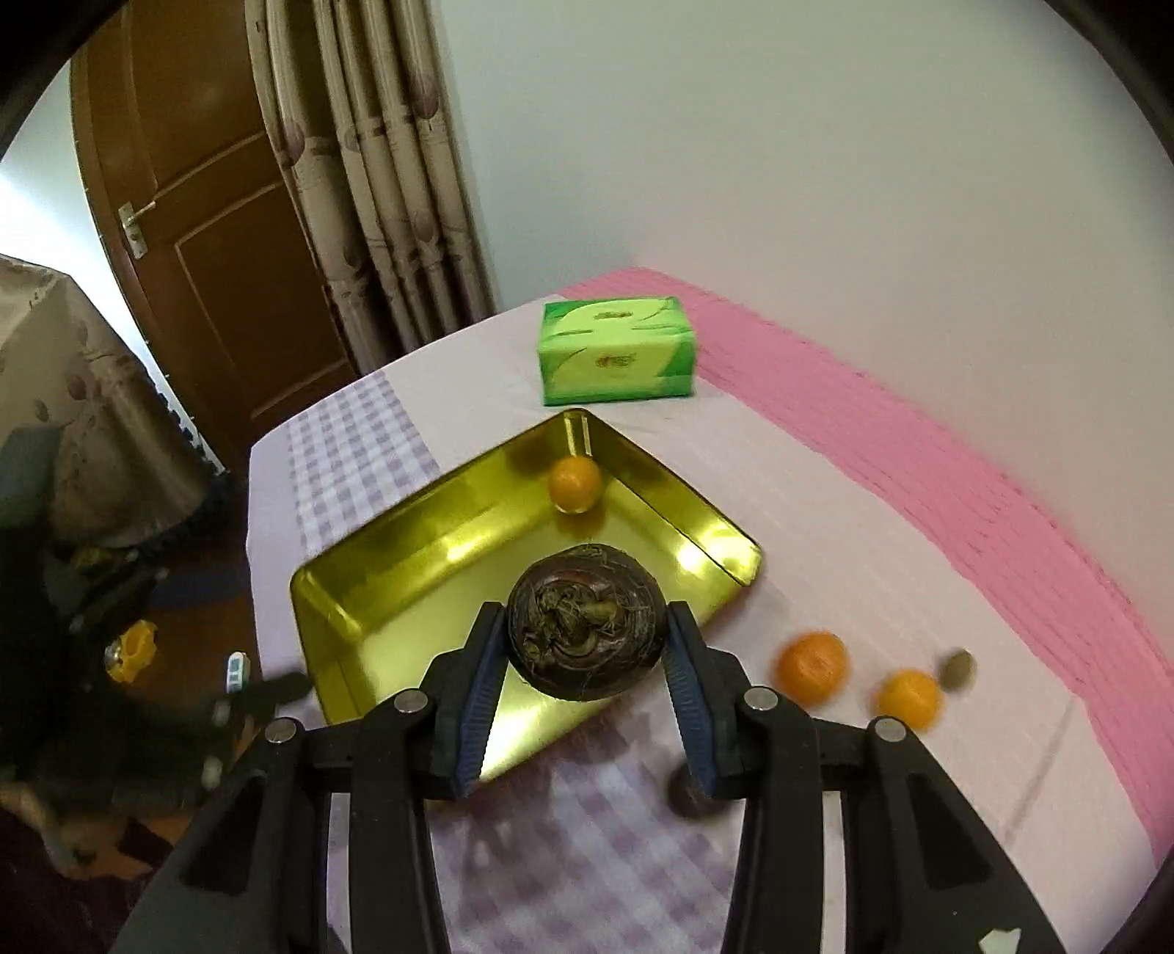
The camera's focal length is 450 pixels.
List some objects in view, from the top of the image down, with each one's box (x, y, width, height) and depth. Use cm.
green tissue pack: [538, 297, 158, 109]; 35.4 cm
gold metal tray: [291, 409, 471, 370]; 28.7 cm
orange fruit: [548, 456, 54, 58]; 29.2 cm
orange fruit: [774, 631, 75, 77]; 19.2 cm
orange fruit: [875, 669, 67, 63]; 17.0 cm

